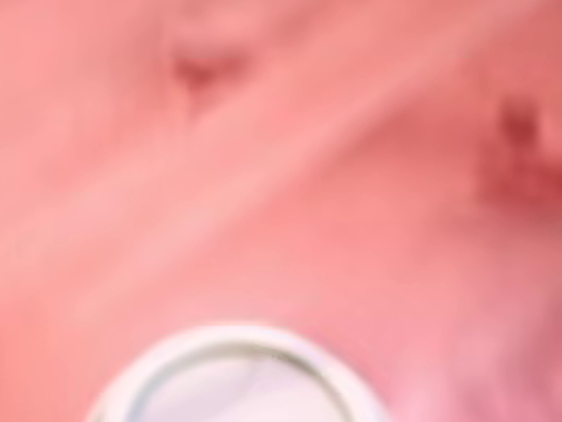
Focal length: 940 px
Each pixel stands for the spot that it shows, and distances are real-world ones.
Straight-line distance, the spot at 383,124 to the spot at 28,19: 14.8 cm.
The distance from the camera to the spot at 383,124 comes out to 37.3 cm.
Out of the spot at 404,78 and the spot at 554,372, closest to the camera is the spot at 554,372.
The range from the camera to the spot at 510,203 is 35.9 cm.
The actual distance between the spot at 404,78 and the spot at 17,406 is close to 19.8 cm.
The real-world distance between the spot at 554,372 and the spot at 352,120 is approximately 12.1 cm.
